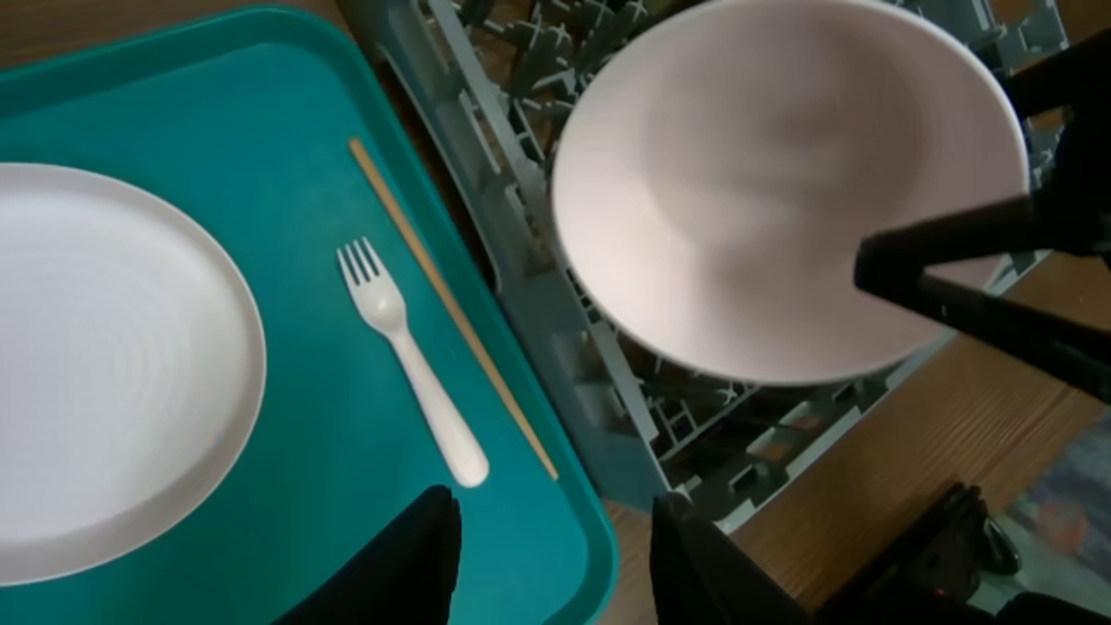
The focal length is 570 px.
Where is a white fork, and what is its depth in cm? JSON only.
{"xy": [379, 302], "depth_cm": 32.1}
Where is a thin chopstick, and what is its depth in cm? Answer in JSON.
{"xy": [375, 179], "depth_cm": 32.7}
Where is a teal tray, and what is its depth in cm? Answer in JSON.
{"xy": [210, 110], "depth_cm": 30.0}
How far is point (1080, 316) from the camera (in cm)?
62.8
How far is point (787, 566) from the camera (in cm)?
44.0
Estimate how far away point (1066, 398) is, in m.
0.608
